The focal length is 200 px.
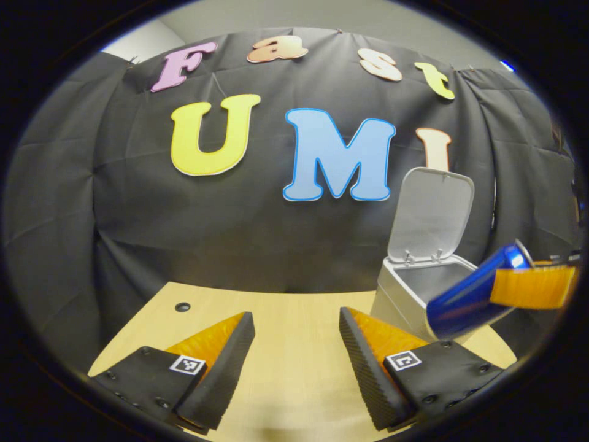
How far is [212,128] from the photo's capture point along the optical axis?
0.53 meters

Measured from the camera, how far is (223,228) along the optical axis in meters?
0.60

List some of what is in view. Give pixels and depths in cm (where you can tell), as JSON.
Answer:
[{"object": "wooden desktop", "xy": [294, 368], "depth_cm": 36.2}, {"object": "grey garbage bin", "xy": [410, 289]}]

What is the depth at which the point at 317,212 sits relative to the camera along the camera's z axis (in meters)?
0.61

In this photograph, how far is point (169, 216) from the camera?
580 millimetres

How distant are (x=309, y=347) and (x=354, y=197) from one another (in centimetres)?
52.6

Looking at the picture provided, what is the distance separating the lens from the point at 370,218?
61.2 cm

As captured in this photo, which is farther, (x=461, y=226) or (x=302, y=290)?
(x=302, y=290)

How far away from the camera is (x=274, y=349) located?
0.43 meters

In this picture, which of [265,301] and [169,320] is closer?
[169,320]

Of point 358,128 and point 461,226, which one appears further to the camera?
point 358,128

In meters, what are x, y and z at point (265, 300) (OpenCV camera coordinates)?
(-0.103, 0.326, 0.652)

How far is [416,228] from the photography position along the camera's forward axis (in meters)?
0.33

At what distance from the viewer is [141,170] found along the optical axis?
0.53m

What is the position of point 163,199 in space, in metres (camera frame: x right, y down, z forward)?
(-0.451, -0.087, 0.565)

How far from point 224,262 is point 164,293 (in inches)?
12.21

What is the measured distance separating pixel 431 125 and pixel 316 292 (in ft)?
2.90

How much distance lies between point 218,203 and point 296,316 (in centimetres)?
48.4
